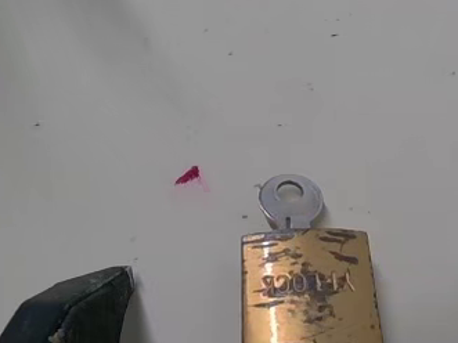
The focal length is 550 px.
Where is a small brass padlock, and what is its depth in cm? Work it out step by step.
Location: (312, 316)
Opposite edges: (242, 324), (379, 324)
Size in pixels = 379 - 242 = 137 px
Real size ≈ 2.4 cm
Distance = focal length * real size / size in pixels = 550 * 2.4 / 137 = 9.6 cm
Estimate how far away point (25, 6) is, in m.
0.151
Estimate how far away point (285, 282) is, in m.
0.097
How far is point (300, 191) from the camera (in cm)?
11.7
